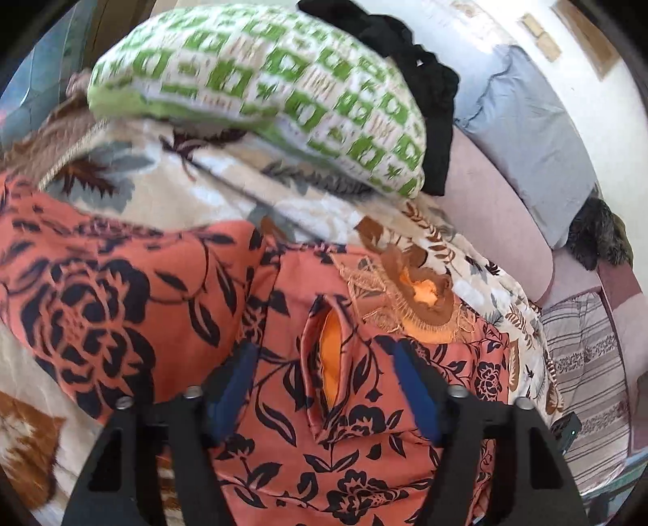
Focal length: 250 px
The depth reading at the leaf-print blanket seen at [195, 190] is 21 cm.
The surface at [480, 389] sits 29 cm from the camera.
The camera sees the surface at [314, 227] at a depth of 26 cm.
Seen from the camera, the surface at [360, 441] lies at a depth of 17 cm.
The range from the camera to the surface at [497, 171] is 48 cm.
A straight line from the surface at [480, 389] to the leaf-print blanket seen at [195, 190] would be 45 cm long.
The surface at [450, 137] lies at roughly 40 cm from the camera.
